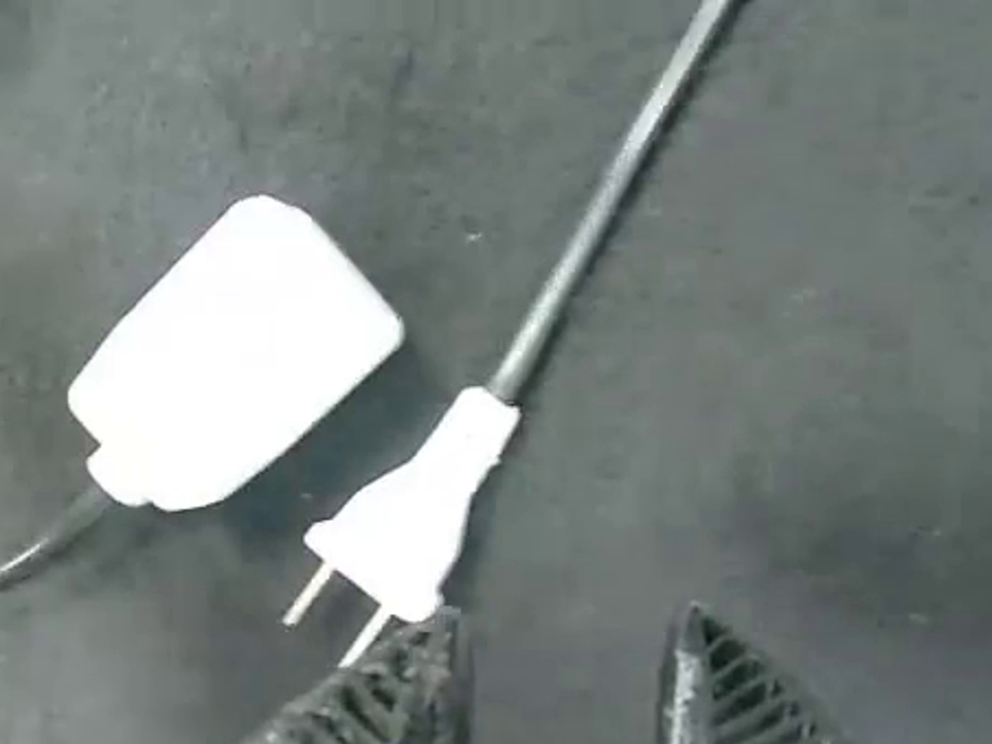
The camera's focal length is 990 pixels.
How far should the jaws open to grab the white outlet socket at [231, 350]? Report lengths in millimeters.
Approximately 33 mm.
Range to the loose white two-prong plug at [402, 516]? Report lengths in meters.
That's 0.166 m.
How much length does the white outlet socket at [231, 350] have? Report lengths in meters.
0.056 m end to end.
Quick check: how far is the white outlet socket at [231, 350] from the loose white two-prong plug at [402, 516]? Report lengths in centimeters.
I'd say 3.8 cm.
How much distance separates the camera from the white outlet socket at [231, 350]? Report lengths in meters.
Roughly 0.157 m from the viewpoint.
